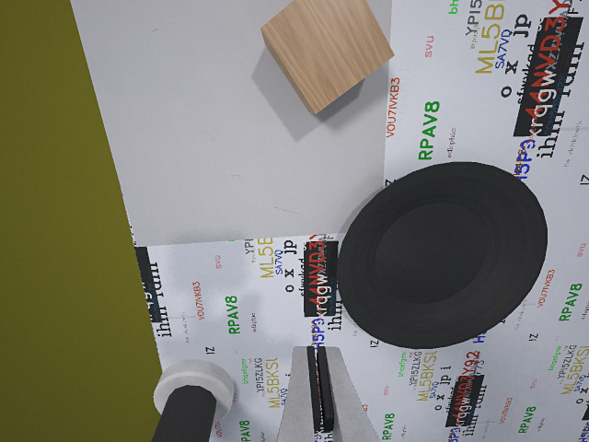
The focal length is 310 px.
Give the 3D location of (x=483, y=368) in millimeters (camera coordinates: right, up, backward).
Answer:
(235, -183, -379)

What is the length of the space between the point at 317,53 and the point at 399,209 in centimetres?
16.0

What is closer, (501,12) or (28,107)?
(501,12)

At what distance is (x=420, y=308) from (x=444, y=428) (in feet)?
0.705

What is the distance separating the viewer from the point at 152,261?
0.308 m

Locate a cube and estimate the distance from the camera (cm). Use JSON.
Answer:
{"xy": [326, 47], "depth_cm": 19.2}

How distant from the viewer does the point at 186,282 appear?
0.319 m

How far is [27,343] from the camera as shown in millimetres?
1115

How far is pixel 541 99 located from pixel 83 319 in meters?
1.349

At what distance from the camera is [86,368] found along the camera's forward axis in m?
1.167

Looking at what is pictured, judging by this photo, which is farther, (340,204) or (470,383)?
(470,383)

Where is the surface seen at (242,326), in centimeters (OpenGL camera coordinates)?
(-5.8, -11.8, -34.2)

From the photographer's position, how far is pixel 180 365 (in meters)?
0.350

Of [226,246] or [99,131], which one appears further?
[99,131]

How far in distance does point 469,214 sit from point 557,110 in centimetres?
11.4

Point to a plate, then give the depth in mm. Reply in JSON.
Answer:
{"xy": [442, 255], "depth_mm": 314}

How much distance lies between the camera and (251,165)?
27.7 centimetres

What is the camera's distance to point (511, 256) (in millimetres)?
308

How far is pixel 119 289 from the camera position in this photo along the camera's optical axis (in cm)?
104.9
